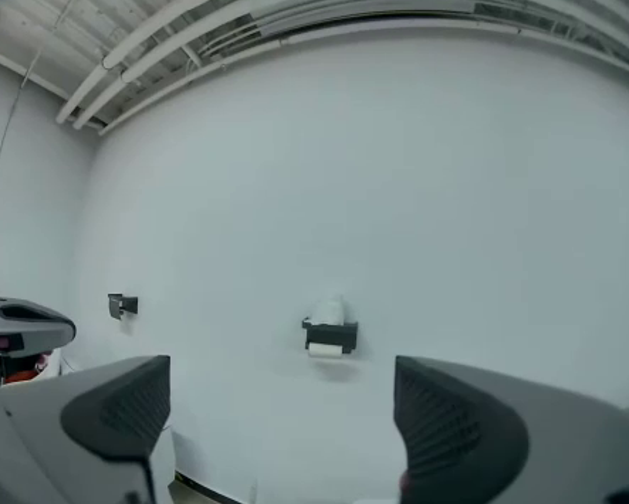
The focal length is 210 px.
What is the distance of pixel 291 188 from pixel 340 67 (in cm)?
66.4

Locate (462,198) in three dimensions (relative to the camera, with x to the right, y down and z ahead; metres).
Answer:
(0.506, -0.181, 0.669)

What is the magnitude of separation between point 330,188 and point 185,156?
0.807m

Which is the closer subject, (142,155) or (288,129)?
(288,129)

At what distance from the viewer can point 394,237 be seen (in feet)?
2.291

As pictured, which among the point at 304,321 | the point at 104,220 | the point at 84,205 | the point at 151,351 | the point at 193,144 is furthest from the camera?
the point at 84,205

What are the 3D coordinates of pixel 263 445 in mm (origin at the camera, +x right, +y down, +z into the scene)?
(-175, 776, 664)

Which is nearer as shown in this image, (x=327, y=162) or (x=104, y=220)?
(x=327, y=162)

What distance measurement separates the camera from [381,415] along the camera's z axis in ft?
2.020

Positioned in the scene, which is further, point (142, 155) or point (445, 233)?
point (142, 155)

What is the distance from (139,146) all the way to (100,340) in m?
1.382

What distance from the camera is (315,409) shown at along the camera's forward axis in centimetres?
65.8

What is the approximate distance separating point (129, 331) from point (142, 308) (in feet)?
0.645

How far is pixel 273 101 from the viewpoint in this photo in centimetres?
88.5

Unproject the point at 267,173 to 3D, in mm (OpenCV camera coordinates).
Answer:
(-185, -320, 829)

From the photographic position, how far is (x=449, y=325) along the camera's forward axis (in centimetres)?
62.3

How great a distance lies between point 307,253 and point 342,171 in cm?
32.9

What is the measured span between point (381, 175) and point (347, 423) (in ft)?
2.860

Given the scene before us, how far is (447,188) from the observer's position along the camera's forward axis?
683mm

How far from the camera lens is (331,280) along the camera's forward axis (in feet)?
2.358

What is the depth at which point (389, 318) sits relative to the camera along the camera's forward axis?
0.664 m

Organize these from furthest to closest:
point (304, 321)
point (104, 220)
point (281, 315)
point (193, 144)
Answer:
point (104, 220)
point (193, 144)
point (281, 315)
point (304, 321)

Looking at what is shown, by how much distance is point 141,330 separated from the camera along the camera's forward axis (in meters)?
0.869
